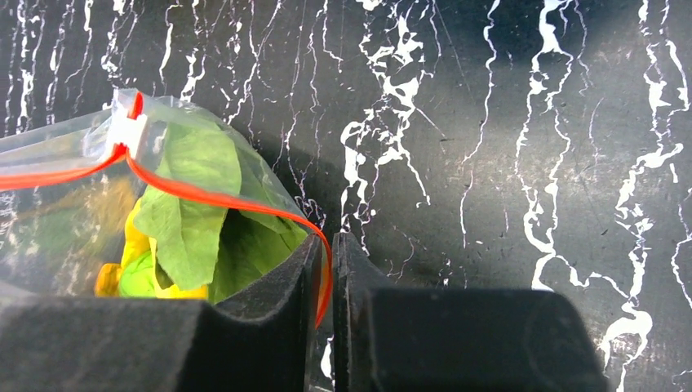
Operator: Tell me if the surface at (184, 102) is farther away than the surface at (402, 67). Answer yes or no.
Robot: yes
Operator: How far from the camera would you say the surface at (637, 345) is? A rough figure will do. Don't use digits.
Robot: twenty-one centimetres
Operator: From this vantage point, how far off is the surface at (330, 129)? A rough figure will do. Don't use digits.
Robot: twenty-nine centimetres
